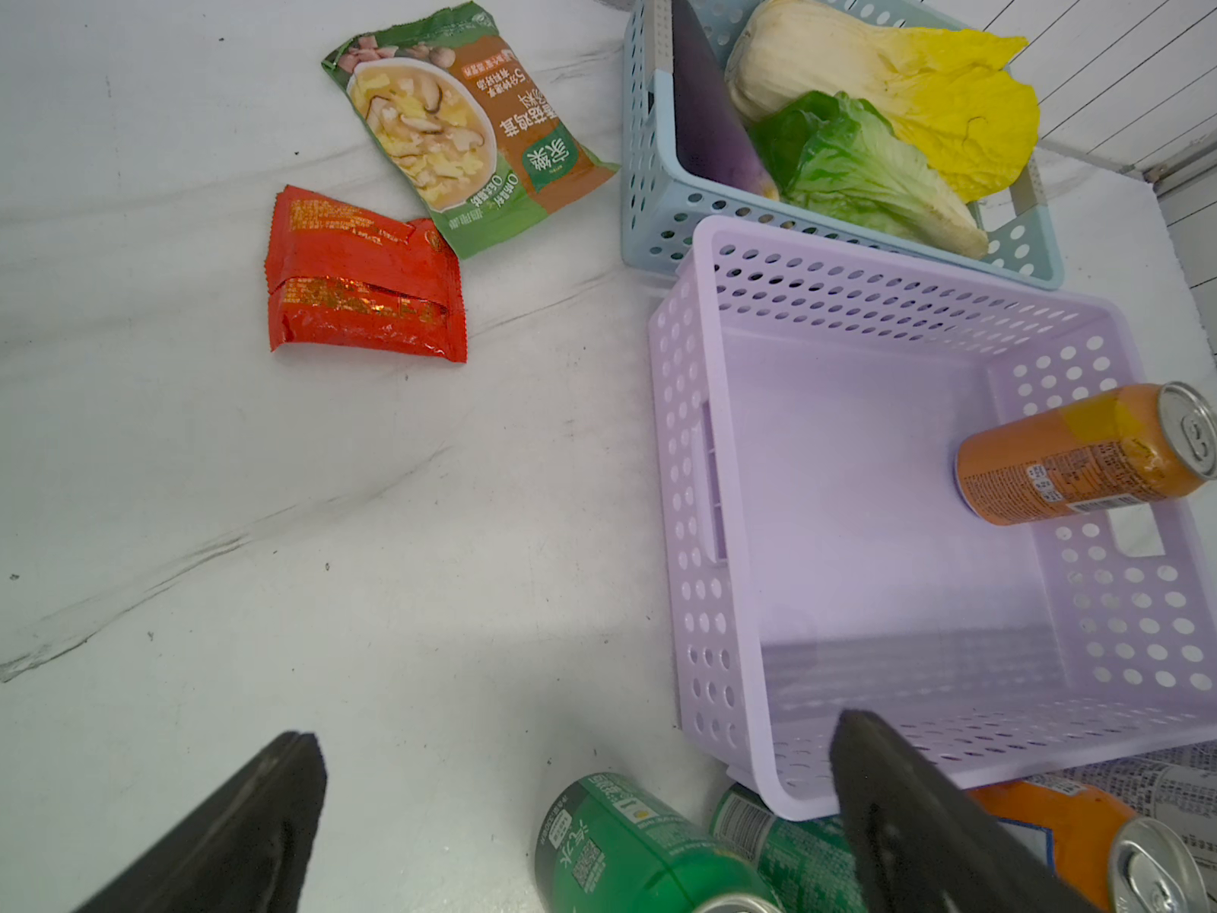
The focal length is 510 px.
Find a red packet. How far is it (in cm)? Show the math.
Pixel: (363, 274)
Edges: (265, 266), (459, 279)
Apparent size = √((459 - 265)² + (279 - 266)²) = 194 px
Physical size ≈ 9.8 cm
Distance from the camera = focal length · physical size / apparent size = 510 · 9.8 / 194 = 25.8 cm
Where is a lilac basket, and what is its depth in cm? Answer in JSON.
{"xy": [1037, 651], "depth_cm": 35.2}
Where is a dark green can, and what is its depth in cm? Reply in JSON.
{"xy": [621, 854], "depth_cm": 18.5}
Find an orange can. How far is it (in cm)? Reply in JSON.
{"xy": [1133, 445], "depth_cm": 27.5}
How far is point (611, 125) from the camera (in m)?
0.366
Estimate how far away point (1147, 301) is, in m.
0.529
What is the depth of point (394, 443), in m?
0.267
